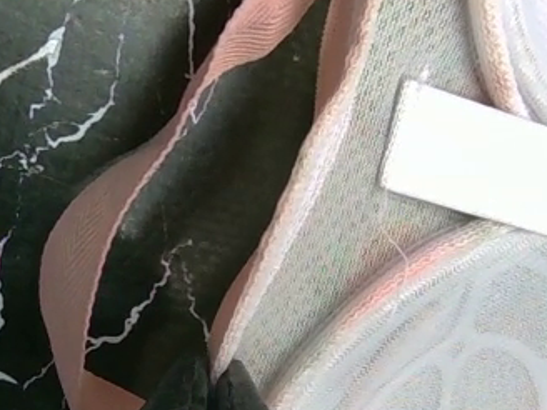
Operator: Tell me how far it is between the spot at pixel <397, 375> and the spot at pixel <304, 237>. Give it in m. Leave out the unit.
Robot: 0.050
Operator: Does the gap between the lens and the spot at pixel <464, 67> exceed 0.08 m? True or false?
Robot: True.
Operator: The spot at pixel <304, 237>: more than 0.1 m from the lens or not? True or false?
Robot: True.
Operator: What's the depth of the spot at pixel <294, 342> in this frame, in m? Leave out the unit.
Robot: 0.175
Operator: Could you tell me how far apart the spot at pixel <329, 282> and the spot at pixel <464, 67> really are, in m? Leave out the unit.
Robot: 0.060
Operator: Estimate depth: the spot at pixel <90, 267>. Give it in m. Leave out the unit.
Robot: 0.141
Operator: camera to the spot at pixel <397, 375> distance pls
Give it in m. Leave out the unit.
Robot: 0.190
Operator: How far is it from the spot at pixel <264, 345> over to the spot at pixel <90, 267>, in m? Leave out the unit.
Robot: 0.051
